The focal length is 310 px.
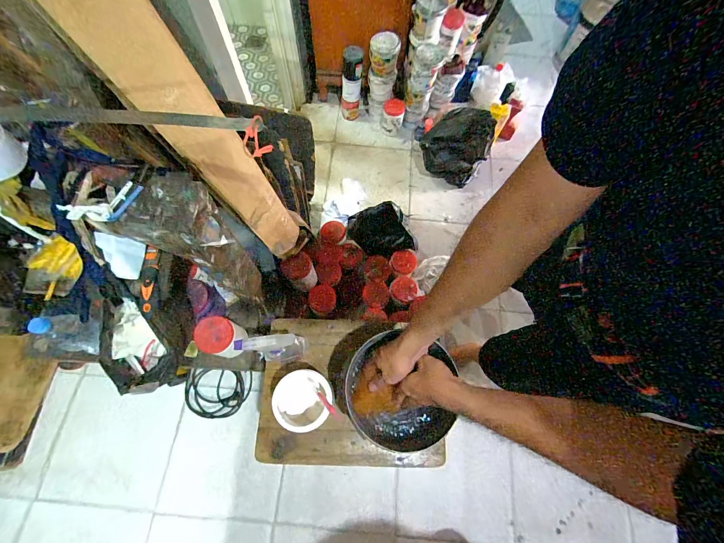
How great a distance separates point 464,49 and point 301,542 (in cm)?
220.2

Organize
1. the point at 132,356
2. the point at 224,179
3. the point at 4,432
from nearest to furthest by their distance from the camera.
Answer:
the point at 132,356 → the point at 224,179 → the point at 4,432

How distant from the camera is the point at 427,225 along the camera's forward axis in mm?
1458

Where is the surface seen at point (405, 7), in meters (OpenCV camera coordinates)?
(0.194, -1.194, 1.413)

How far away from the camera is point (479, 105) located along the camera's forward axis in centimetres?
151.0

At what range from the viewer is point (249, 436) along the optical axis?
1130mm

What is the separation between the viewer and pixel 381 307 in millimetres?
1176

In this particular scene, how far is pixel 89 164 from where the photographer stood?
1.732 ft

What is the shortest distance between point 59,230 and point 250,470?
95.3cm

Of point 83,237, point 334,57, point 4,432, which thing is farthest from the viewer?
point 334,57

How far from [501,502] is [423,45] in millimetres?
1838

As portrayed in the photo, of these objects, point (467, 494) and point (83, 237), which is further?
point (467, 494)

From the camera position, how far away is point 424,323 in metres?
0.439

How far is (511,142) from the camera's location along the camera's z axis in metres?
1.624

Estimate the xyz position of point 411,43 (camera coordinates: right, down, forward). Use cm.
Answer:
(21.1, -97.5, 133.9)

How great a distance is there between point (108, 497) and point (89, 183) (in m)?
1.065

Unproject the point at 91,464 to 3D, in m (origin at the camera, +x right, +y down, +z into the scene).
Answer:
(-0.901, 0.642, 1.043)

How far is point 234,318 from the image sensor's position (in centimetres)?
102.1

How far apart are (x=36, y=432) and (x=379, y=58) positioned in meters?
1.944

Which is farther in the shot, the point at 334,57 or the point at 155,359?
the point at 334,57

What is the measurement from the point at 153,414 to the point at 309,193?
39.46 inches

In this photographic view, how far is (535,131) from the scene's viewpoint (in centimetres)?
162.6
